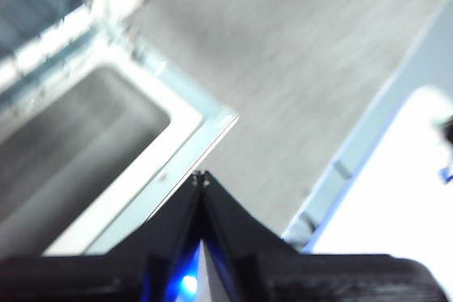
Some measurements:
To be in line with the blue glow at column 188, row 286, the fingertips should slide 0.4 cm to the left.
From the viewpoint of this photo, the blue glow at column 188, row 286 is 9.8 cm away.
